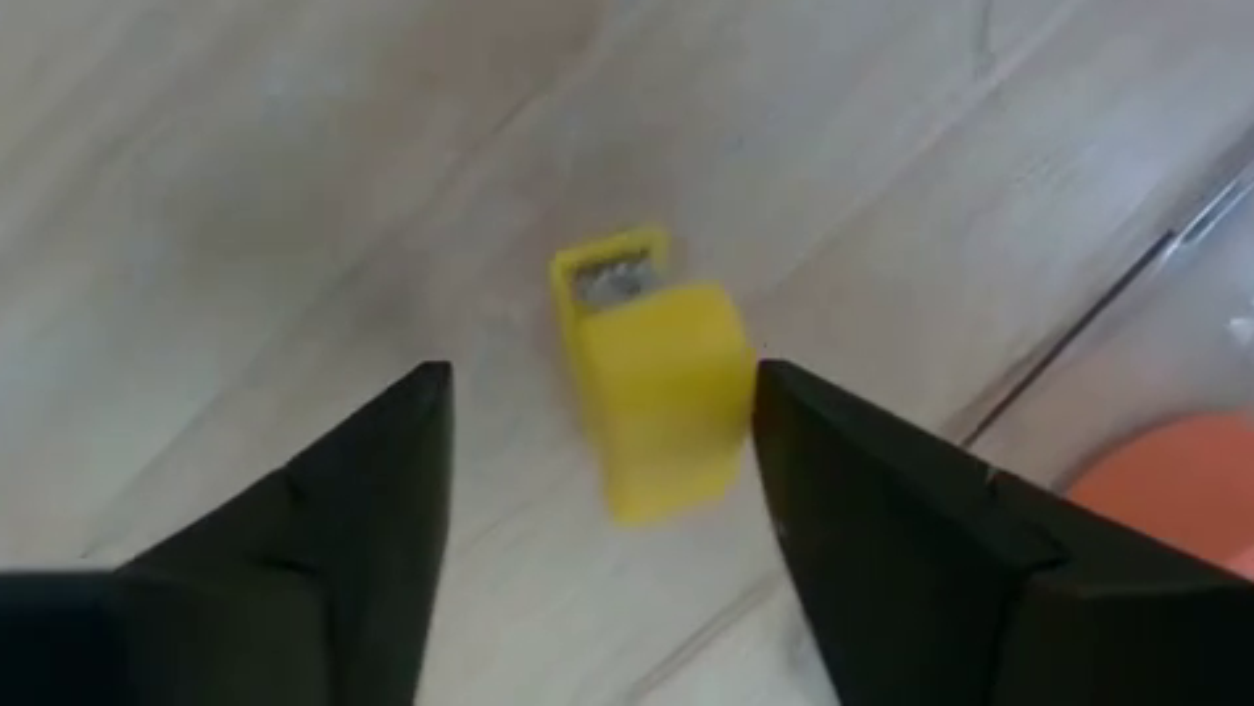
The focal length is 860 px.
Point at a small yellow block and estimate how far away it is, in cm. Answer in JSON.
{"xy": [657, 341], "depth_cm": 9.8}
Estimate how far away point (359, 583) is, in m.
0.07
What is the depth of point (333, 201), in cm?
10.2
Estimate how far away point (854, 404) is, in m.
0.09
